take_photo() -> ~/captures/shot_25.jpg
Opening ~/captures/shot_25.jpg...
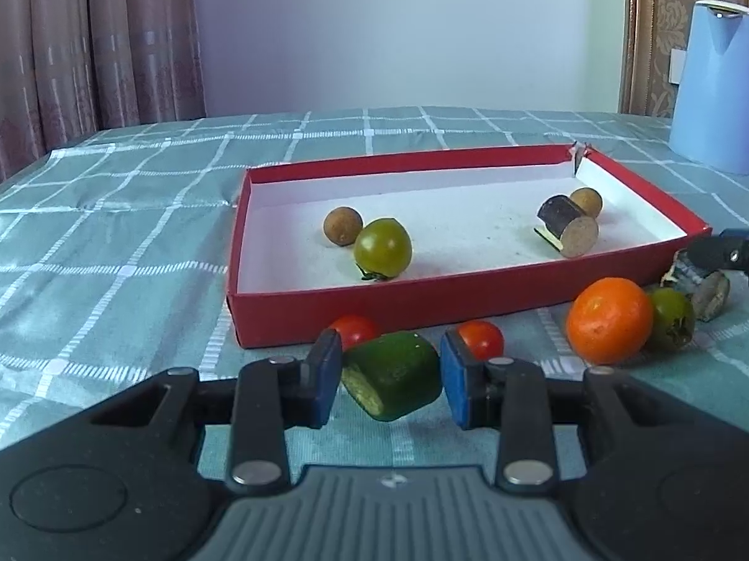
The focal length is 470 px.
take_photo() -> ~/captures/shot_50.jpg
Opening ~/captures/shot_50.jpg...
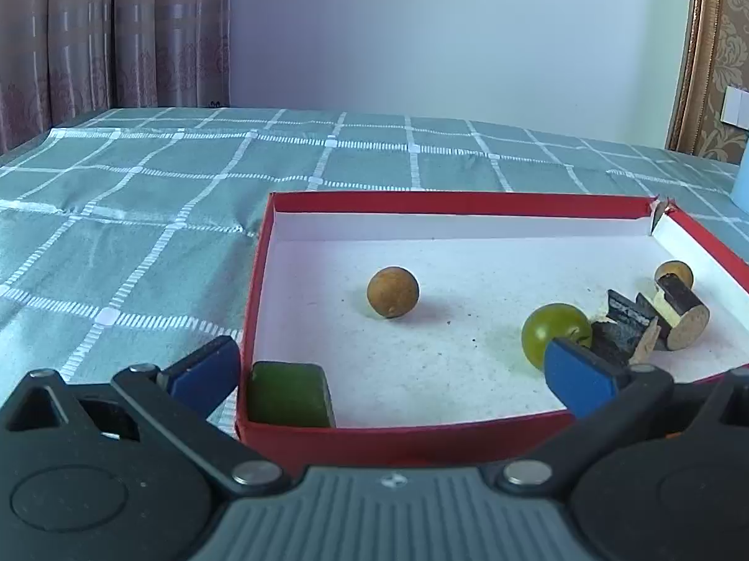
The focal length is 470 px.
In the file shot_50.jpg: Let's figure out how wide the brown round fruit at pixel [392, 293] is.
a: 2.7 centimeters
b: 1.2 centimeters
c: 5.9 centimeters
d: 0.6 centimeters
a
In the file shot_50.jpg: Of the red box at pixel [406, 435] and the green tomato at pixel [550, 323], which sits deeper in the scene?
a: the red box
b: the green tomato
b
